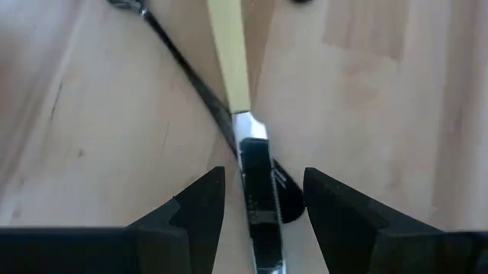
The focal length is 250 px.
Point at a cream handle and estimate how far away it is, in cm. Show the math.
Pixel: (234, 82)
Edges: (218, 57), (245, 54)
Size in the image = √((245 − 218)² + (57 − 54)²) = 27 px
Actual size ≈ 1.4 cm
Distance = focal length × actual size ÷ size in the image = 250 × 1.4 ÷ 27 = 13.0 cm
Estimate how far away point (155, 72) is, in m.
0.13
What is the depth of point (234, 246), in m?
0.12
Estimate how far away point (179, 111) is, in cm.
13.0
